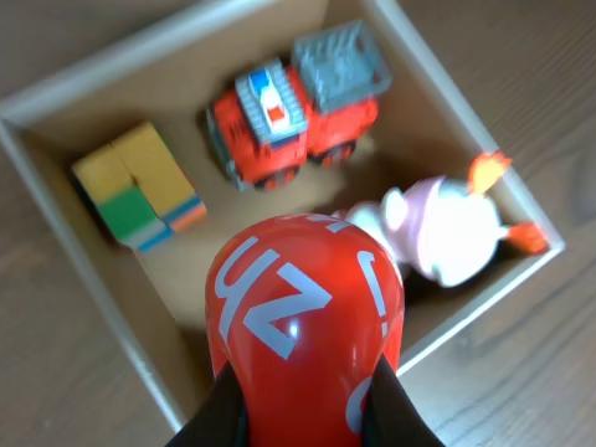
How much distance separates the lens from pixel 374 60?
204 millimetres

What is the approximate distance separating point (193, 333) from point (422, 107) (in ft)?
0.610

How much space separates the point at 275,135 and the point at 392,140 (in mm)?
78

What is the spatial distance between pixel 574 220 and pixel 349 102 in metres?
0.208

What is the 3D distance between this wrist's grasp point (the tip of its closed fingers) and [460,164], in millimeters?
142

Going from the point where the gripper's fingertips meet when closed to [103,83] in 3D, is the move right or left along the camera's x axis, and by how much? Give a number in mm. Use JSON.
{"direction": "left", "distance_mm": 83}

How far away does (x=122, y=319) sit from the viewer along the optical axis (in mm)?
173

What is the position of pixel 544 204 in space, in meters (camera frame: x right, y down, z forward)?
(0.182, -0.014, 0.296)

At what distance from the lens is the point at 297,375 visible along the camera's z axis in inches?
2.66

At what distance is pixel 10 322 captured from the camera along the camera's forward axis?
24.3 cm

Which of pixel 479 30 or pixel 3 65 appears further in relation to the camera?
pixel 479 30

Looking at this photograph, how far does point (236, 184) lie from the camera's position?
0.847ft

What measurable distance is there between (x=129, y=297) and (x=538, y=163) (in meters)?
0.294

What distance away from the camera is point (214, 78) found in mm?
223

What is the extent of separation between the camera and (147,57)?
175mm

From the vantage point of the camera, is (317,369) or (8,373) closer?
(317,369)

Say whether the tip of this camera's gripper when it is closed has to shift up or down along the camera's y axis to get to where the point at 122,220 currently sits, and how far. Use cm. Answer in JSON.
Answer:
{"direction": "up", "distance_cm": 3.6}

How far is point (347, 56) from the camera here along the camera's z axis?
20.5 centimetres

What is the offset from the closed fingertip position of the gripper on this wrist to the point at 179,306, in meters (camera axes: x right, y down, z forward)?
(-0.074, 0.018, 0.159)

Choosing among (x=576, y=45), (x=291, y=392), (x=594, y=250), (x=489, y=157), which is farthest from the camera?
(x=576, y=45)

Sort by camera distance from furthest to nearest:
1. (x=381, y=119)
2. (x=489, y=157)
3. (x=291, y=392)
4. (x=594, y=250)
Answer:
1. (x=594, y=250)
2. (x=381, y=119)
3. (x=489, y=157)
4. (x=291, y=392)

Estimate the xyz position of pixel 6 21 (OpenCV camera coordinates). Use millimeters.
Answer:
(-197, -136, 269)

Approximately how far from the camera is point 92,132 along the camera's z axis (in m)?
0.200

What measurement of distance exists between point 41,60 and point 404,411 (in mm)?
312

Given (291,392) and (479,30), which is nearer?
(291,392)

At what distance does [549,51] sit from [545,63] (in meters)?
0.012

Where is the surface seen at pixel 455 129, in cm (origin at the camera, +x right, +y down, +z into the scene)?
(7.2, -4.3, 18.4)
